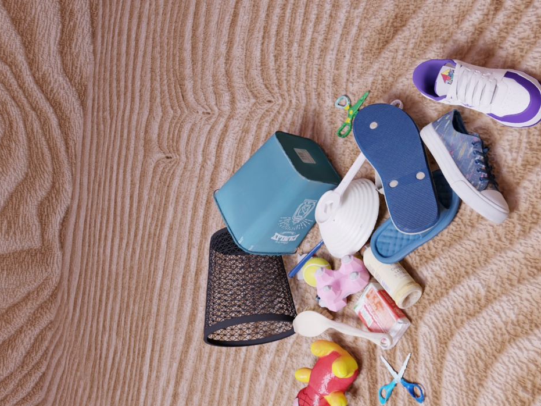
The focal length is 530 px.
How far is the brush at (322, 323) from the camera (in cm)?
108.1
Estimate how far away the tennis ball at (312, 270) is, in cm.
118.2
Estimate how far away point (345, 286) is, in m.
1.060
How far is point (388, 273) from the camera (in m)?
1.009
